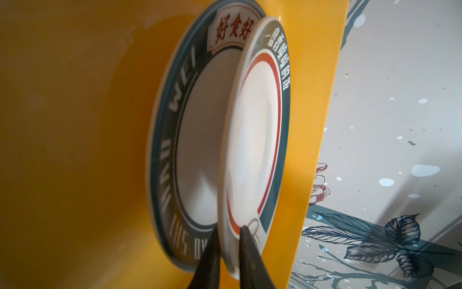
To grasp the yellow bin at pixel (74,125), the jaws have to slide left.
To grasp the red-ringed plate at pixel (252,139), the jaws have to slide right.
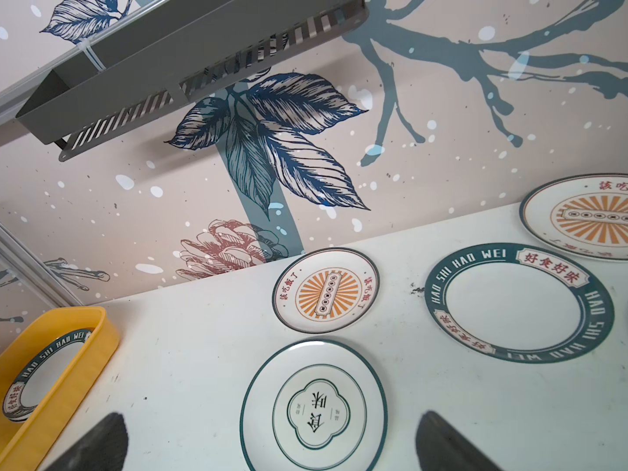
To grasp the emblem plate at pixel (312,422), the jaws have to slide right.
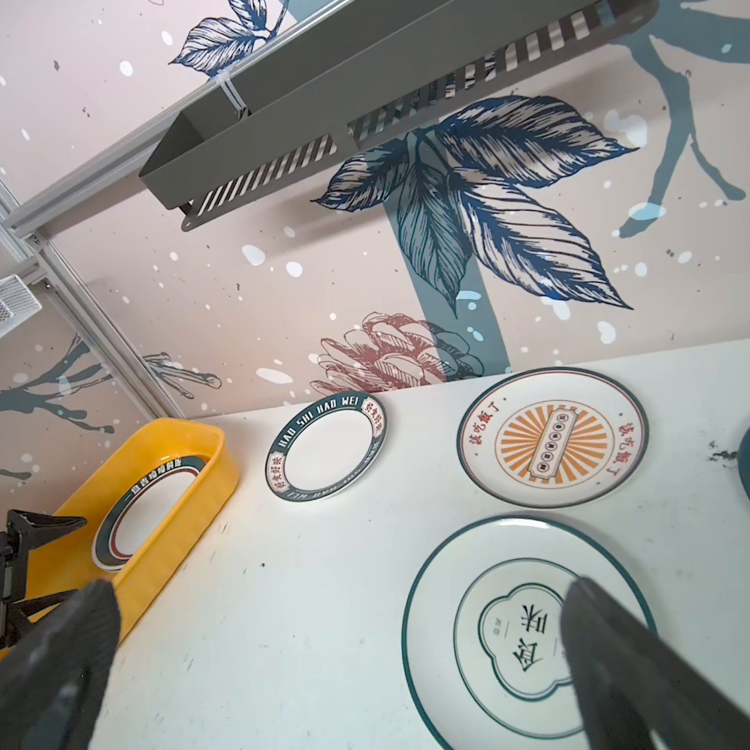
To grasp the emblem plate at pixel (501,628), the jaws have to slide right.
